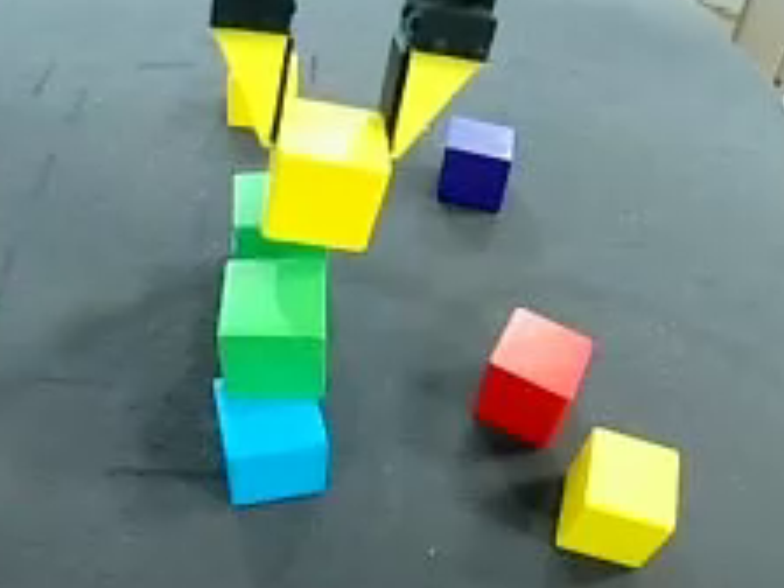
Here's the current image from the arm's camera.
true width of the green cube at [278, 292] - 29 mm
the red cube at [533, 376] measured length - 43 mm
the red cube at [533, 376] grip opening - 30 mm
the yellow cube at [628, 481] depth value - 214 mm
